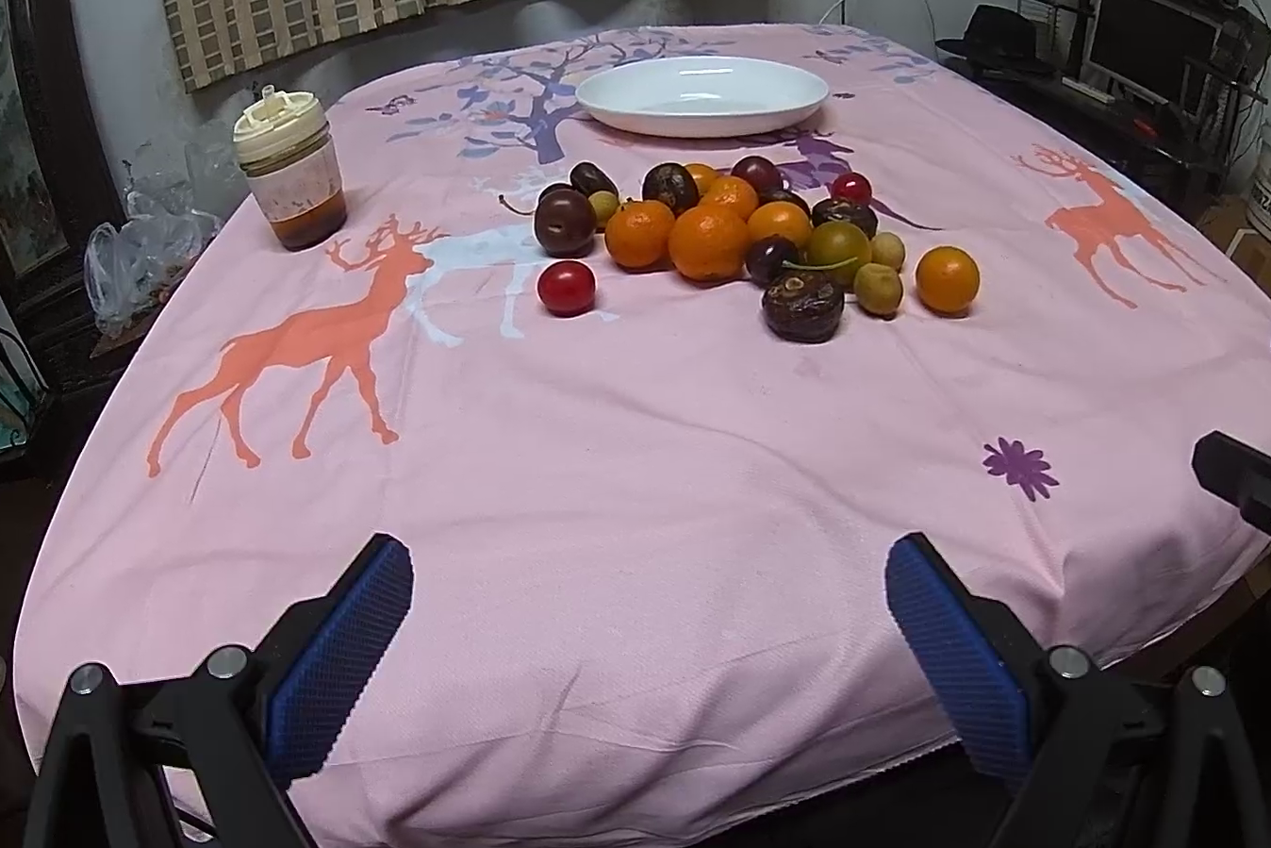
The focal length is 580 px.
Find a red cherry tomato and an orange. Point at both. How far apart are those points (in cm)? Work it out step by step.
Red cherry tomato: pixel (569, 288), depth ≈ 30.5 cm
Orange: pixel (710, 237), depth ≈ 30.4 cm
Gap in the image plane ≈ 8.0 cm
Depth gap = 30.5 - 30.4 = 0.1 cm
Total distance = √(gap in the image plane² + depth gap²) = √(8.0² + 0.1²) = 8.0 cm
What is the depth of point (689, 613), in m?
0.173
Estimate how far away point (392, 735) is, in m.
0.148
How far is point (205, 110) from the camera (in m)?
1.037
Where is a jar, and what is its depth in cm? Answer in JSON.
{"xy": [286, 152], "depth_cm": 35.7}
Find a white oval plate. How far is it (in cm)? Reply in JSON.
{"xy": [679, 96], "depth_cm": 58.2}
